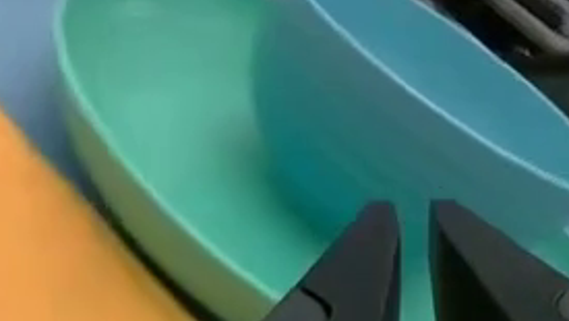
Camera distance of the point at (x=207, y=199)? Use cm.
The depth is 24.7 centimeters.

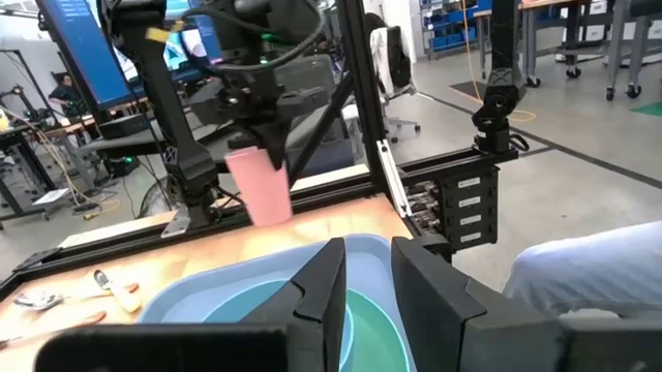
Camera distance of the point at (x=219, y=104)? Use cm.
The depth is 36.1 centimeters.

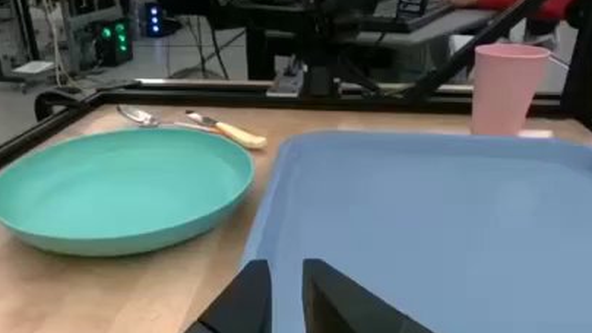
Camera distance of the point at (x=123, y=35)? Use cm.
The depth is 472.3 centimeters.

